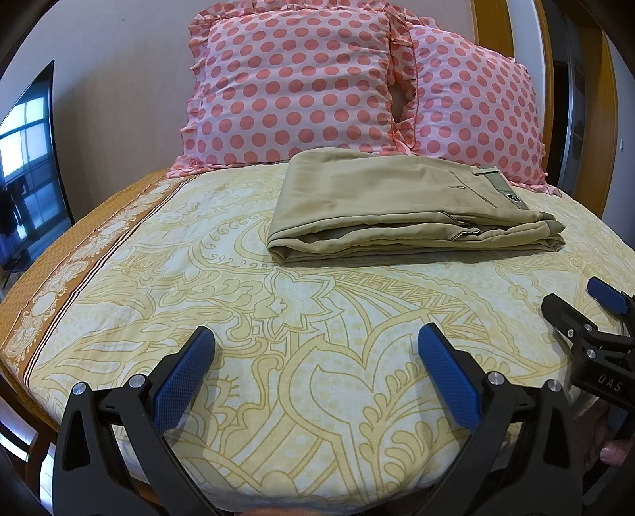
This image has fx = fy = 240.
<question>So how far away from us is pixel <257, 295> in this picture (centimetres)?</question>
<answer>About 14.0 centimetres</answer>
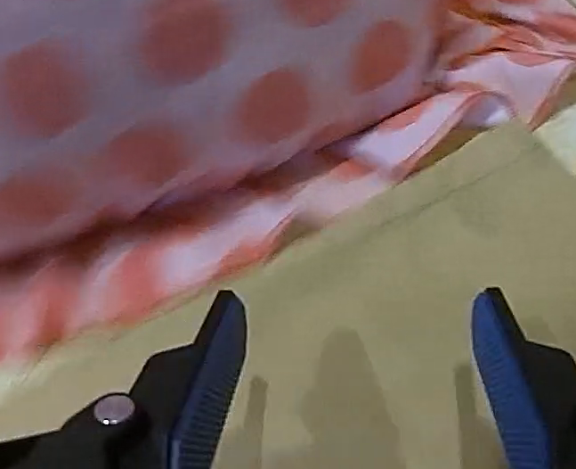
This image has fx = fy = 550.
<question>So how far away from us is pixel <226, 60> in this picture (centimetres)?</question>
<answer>About 18.6 centimetres</answer>
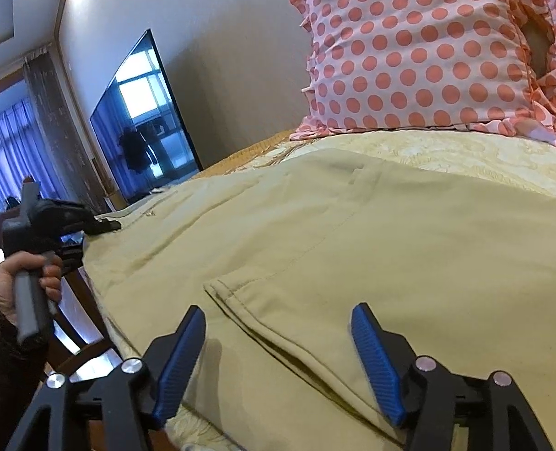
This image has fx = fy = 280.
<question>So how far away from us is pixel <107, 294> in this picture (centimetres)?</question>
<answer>About 20.5 centimetres</answer>
